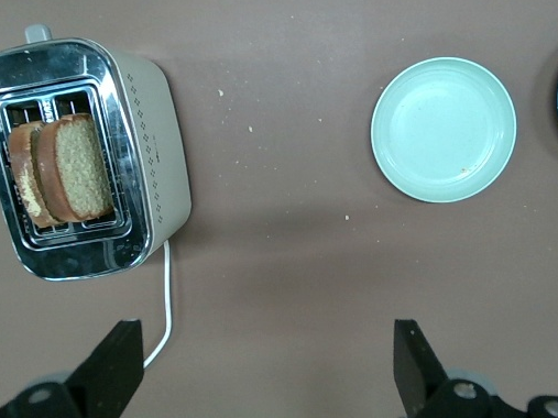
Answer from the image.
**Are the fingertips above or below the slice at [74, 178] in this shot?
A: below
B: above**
A

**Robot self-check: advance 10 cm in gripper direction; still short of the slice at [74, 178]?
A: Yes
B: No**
A

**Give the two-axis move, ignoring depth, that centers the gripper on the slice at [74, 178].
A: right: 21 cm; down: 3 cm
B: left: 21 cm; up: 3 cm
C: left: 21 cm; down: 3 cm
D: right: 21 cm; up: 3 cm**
B

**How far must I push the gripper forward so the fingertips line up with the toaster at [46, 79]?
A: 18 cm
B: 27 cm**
B

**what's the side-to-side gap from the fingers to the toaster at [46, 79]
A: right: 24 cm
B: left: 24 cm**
B

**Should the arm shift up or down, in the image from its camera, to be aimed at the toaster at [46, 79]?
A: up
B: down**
A

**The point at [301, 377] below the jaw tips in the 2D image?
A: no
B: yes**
B

